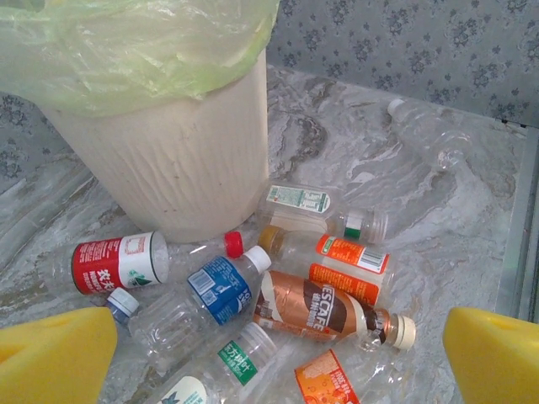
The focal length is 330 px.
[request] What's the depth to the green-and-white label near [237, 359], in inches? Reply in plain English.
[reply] The distance from the camera to the green-and-white label near [237, 359] is 12.1 in.
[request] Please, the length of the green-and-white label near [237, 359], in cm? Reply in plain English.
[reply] At its longest, the green-and-white label near [237, 359] measures roughly 3.8 cm.
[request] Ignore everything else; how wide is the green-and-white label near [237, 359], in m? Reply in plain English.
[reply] From the image, the width of the green-and-white label near [237, 359] is estimated at 0.019 m.
